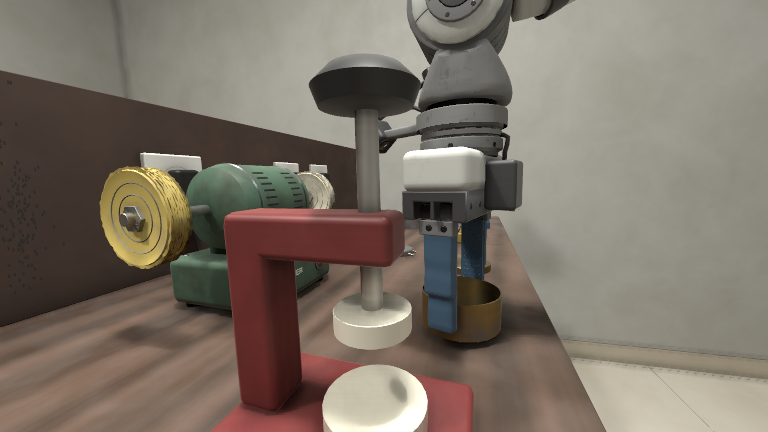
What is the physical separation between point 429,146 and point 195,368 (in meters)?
0.233

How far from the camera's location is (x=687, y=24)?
46.89 inches

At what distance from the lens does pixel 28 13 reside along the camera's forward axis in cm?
149.7

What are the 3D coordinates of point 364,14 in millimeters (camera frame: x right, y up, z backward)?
(-102, 1057, -1501)

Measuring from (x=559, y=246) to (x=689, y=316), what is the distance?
0.635 m

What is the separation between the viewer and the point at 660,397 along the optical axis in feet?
3.905

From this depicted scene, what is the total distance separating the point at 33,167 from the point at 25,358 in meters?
0.189

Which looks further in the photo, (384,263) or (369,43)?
(369,43)

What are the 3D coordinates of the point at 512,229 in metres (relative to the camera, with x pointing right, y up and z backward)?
(0.657, -0.069, -1.463)

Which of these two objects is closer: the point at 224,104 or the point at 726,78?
the point at 726,78

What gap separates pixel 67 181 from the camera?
12.28 inches

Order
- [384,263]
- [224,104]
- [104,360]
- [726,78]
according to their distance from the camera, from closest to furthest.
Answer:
[384,263] < [104,360] < [726,78] < [224,104]

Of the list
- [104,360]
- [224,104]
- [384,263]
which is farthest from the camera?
[224,104]

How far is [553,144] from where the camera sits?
4.488 feet

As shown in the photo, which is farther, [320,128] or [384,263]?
[320,128]

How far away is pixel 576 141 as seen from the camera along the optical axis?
1343 millimetres

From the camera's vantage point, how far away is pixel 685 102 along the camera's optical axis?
1.226 m

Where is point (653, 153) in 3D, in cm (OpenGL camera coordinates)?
(120.3, 27.9, -127.7)

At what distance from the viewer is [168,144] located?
1.354 feet

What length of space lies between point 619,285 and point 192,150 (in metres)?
1.764

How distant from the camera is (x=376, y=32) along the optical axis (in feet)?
4.916

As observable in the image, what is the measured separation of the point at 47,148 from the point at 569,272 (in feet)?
5.696

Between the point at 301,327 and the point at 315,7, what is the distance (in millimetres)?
1820
